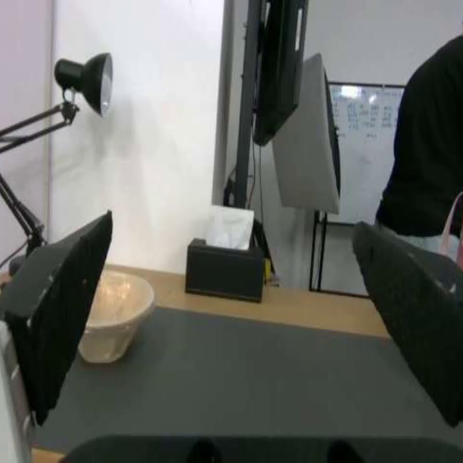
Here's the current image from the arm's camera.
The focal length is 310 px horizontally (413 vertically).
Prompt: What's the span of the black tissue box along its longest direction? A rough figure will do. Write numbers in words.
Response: one hundred ninety-four millimetres

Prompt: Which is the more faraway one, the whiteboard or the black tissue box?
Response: the whiteboard

